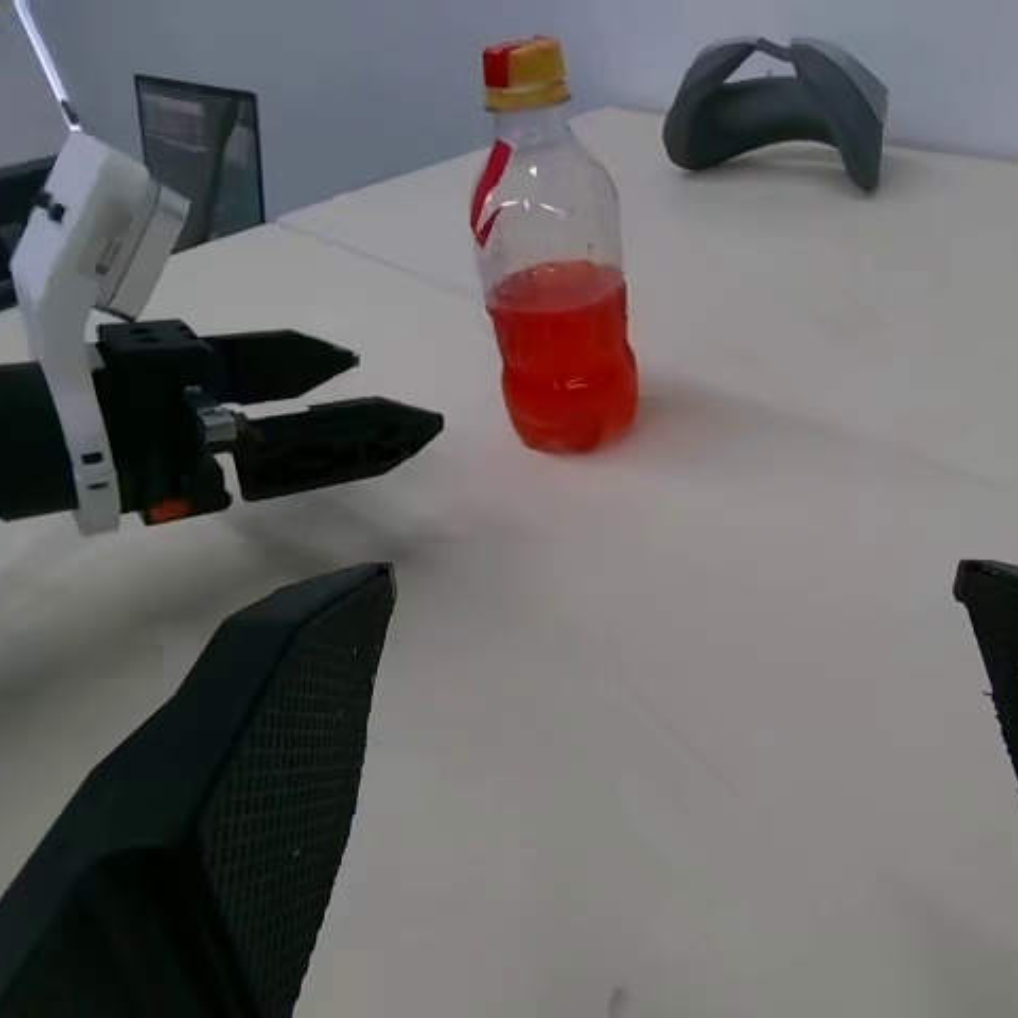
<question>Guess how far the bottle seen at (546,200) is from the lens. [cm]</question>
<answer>roughly 30.7 centimeters</answer>
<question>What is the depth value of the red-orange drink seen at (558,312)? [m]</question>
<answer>roughly 0.325 meters</answer>
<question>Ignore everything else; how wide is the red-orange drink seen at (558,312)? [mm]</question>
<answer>roughly 51 millimeters</answer>
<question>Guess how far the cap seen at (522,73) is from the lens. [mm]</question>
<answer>roughly 273 millimeters</answer>
